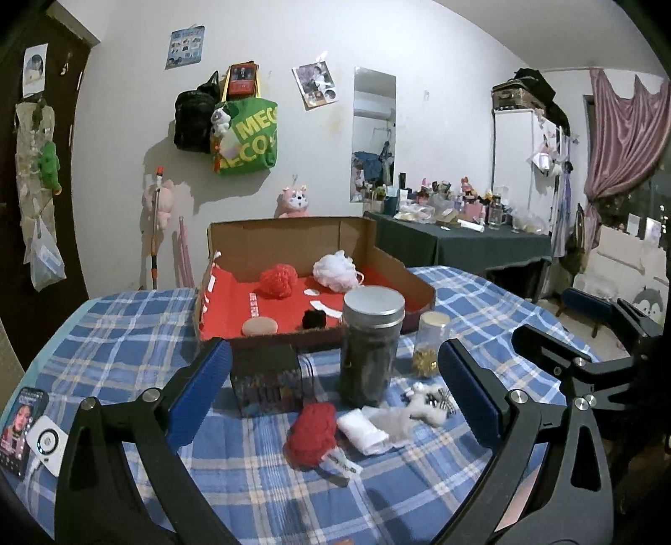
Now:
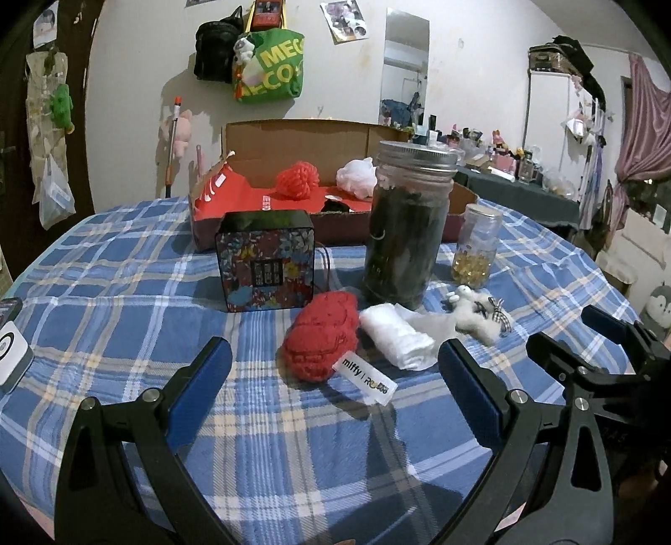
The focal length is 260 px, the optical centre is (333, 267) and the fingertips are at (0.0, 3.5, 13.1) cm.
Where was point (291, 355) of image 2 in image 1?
[293, 452]
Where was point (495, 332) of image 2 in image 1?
[442, 417]
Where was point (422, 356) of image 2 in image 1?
[382, 444]
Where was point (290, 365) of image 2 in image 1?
[293, 457]
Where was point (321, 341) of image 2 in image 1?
[312, 444]
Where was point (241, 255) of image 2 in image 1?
[250, 386]
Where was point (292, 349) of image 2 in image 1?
[294, 449]
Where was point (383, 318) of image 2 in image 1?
[353, 422]
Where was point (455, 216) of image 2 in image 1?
[414, 314]
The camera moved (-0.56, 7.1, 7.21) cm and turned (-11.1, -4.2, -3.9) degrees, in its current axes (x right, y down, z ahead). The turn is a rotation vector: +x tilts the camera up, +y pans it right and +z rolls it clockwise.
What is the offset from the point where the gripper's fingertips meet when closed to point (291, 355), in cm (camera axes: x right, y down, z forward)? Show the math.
Same point in image 1: (293, 452)
Lens distortion: too large to triangulate
Depth ≈ 13.8 cm
Right of the camera ≈ -2.3 cm
Down from the camera ≈ 4.9 cm
From the fingertips = (right, down, depth) - fingertips = (-2.3, 4.9, 13.8) - (0.0, 3.5, 13.1) = (-2.3, 1.4, 0.7) cm
Between the fingers? maybe
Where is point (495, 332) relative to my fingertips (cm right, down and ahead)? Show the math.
Same point in image 1: (442, 417)
Lens distortion: too large to triangulate
Depth ≈ 17.3 cm
Right of the camera ≈ 13.0 cm
Down from the camera ≈ 5.2 cm
From the fingertips = (right, down, depth) - fingertips = (13.0, 5.2, 17.3) - (0.0, 3.5, 13.1) = (13.0, 1.7, 4.2) cm
Between the fingers? no
